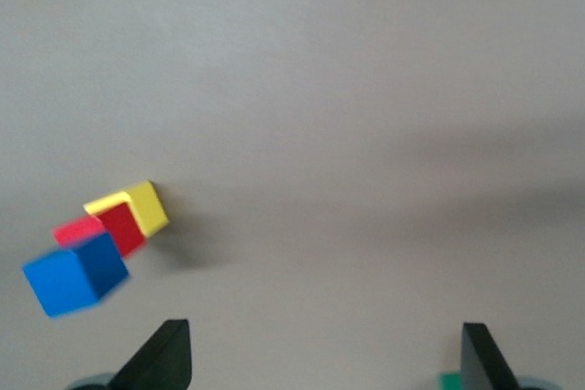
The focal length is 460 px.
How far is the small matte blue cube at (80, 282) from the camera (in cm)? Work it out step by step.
True size ≈ 5.1 cm
Edges: (65, 250), (92, 306)
Apparent size = √((92 − 65)² + (306 − 250)²) = 62 px
Depth = focal length × true size / apparent size = 460 × 5.1 / 62 = 37.8 cm
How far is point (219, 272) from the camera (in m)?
0.523
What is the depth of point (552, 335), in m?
0.518
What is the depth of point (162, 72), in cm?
47.7
